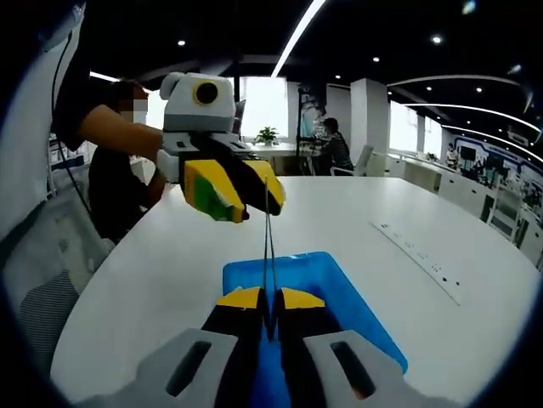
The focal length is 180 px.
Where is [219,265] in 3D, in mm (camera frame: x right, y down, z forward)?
(-79, 94, 254)

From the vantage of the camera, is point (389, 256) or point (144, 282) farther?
point (389, 256)

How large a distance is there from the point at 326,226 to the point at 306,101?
1.853 meters

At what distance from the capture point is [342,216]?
1.349 ft

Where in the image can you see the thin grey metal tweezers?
[266, 262]

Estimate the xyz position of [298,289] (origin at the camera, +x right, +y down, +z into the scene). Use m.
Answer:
(0.035, 0.109, 0.209)

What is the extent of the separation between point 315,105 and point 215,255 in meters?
1.875

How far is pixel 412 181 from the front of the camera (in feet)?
7.379

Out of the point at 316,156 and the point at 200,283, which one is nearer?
the point at 200,283

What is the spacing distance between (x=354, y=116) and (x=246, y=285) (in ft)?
15.407

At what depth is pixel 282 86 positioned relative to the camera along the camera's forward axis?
382.9cm

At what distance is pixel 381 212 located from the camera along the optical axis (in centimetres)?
42.5

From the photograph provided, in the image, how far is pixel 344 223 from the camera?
0.377 m

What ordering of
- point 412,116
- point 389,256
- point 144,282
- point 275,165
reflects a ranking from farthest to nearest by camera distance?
point 412,116
point 275,165
point 389,256
point 144,282

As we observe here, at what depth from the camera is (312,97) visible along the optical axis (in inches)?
65.13

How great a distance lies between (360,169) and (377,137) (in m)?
2.418

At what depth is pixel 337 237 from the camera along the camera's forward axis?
326 mm

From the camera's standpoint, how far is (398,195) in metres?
0.568
